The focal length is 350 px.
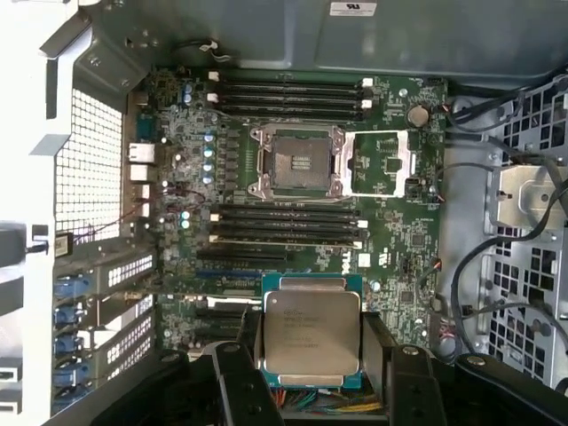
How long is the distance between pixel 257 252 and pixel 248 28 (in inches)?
7.87

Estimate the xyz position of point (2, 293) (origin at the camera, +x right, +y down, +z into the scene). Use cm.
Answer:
(-27.8, 7.5, 34.2)

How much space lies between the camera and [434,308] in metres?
0.361

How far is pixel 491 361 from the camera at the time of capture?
103 millimetres

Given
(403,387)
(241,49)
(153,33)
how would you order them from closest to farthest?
(403,387)
(153,33)
(241,49)

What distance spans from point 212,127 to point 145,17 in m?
0.114

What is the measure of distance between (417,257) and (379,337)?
249 millimetres

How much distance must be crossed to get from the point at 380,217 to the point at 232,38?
0.215 m

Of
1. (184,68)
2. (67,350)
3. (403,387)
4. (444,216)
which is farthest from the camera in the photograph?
(444,216)

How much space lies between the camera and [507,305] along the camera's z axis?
12.52 inches

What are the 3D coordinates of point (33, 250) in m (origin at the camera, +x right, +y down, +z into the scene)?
(-0.145, 0.019, 0.200)

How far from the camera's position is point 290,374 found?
0.519ft

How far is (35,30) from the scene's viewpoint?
7.95 inches

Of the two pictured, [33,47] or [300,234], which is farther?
[300,234]

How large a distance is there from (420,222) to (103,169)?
0.298 m

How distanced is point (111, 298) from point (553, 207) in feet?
1.149

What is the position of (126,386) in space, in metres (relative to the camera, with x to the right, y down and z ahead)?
(-0.040, 0.043, 0.088)

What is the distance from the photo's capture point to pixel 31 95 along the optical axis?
21.7 centimetres

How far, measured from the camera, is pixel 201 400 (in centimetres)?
10.3

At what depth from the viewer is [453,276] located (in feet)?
1.218

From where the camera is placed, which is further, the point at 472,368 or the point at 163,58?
the point at 163,58

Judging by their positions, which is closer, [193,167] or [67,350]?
[67,350]

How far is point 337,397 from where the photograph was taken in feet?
1.096
